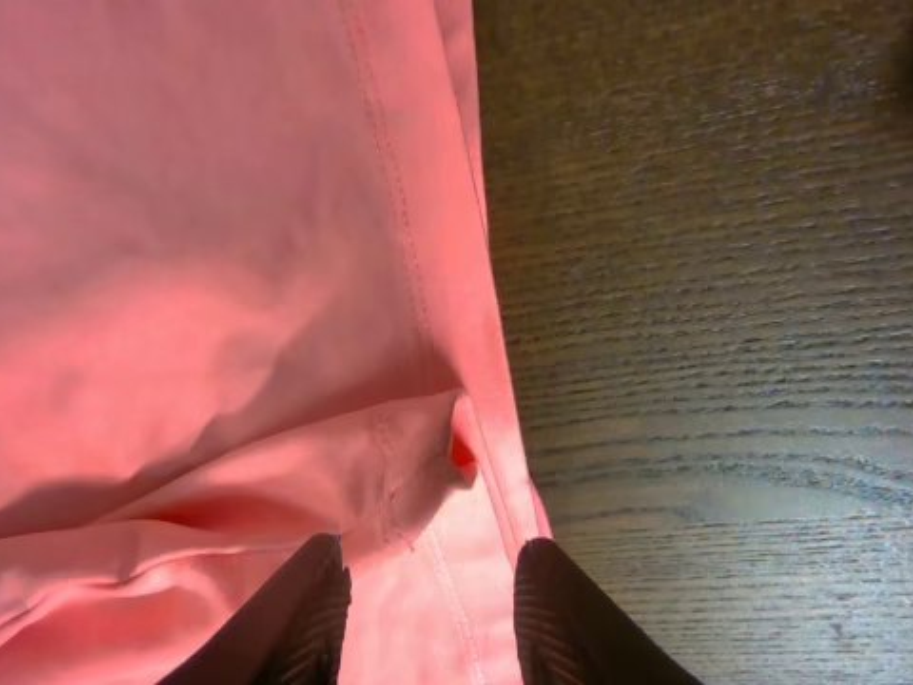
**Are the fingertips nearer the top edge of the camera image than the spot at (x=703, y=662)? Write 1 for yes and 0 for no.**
1

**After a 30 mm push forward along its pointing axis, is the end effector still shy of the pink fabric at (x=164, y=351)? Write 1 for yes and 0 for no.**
1

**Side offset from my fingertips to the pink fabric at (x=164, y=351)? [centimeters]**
left: 6.8

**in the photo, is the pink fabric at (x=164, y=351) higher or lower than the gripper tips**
higher

